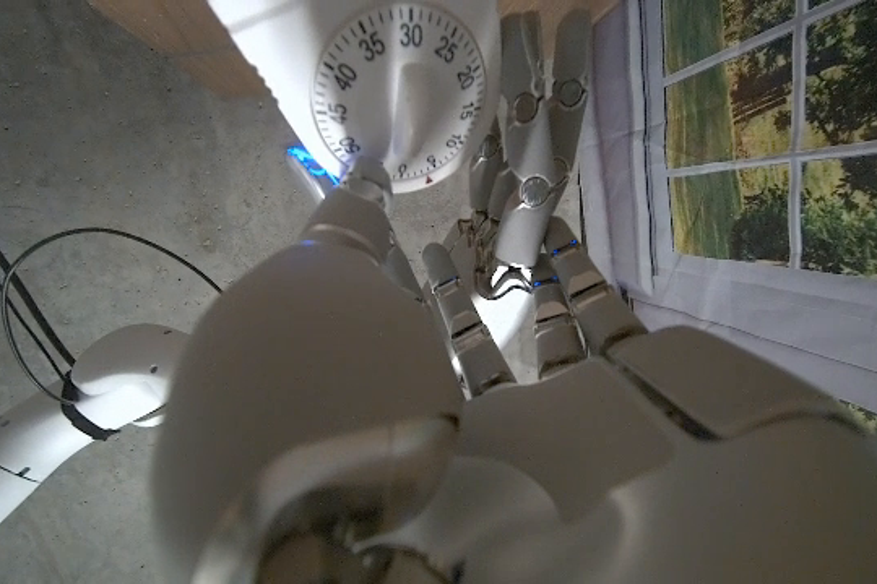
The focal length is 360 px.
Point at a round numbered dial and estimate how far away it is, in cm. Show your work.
Pixel: (401, 73)
Endpoints: (321, 56), (473, 123)
Size in the image = sqrt((473 - 321)**2 + (123 - 56)**2) = 166 px
Real size ~ 5.4 cm
Depth = focal length * real size / size in the image = 360 * 5.4 / 166 = 11.7 cm
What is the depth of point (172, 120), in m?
0.83
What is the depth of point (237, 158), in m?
0.87
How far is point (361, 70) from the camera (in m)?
0.11
